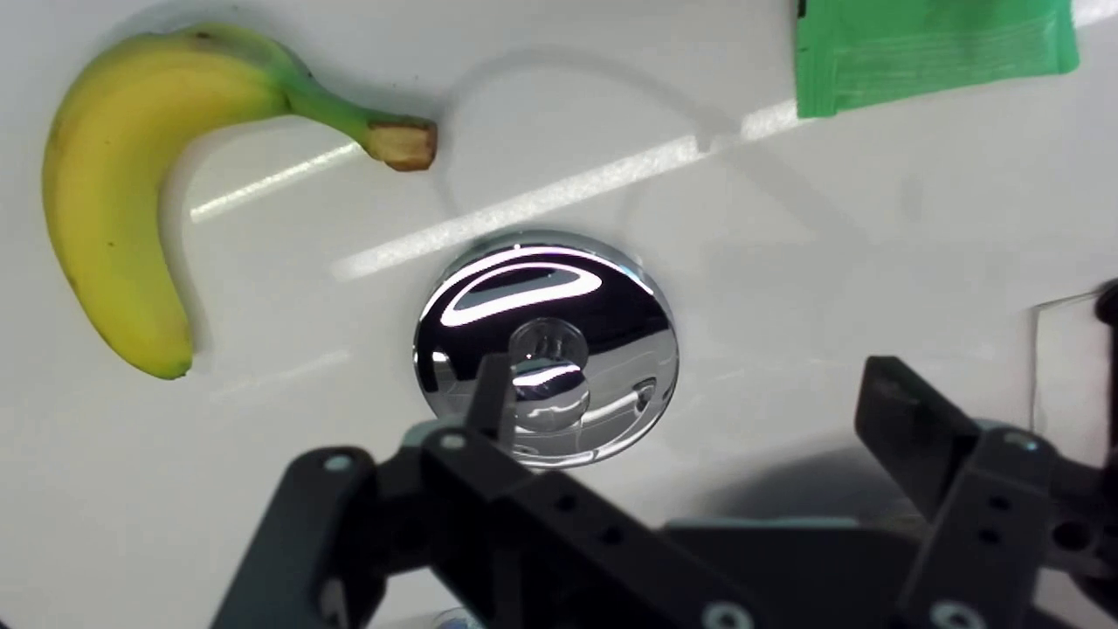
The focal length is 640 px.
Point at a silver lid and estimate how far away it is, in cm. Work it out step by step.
Pixel: (541, 298)
Edge pixels: (439, 284), (664, 408)
Size in the image = sqrt((664 - 439)^2 + (408 - 284)^2) = 257 px
Physical size ≈ 12.4 cm
Depth = focal length * physical size / size in the image = 640 * 12.4 / 257 = 30.9 cm
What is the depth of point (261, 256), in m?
0.303
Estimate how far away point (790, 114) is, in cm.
26.3
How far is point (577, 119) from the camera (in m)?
0.268
